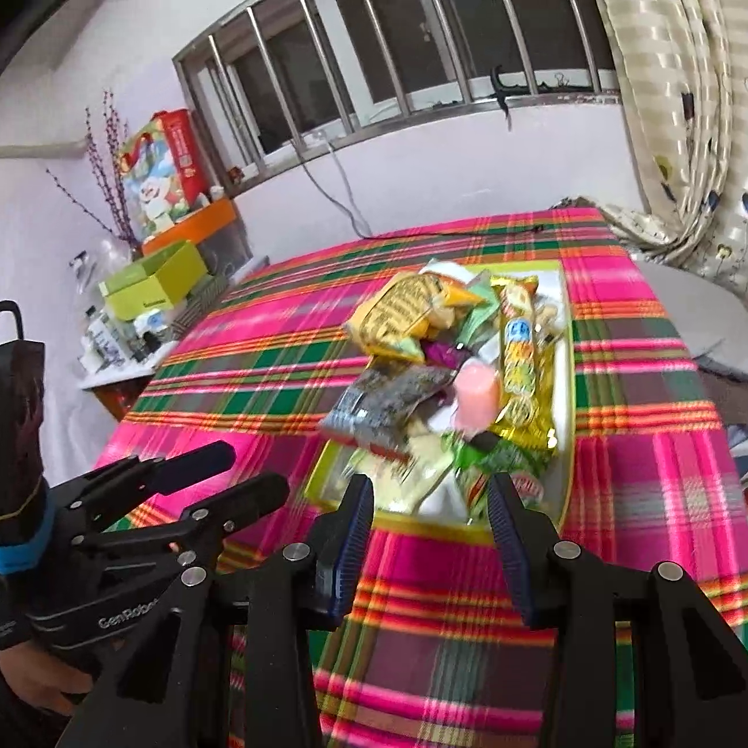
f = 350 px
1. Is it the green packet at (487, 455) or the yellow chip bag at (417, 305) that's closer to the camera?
the green packet
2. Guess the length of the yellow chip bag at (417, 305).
about 0.080 m
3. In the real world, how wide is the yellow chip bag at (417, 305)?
about 0.053 m
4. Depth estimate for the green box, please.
about 0.551 m
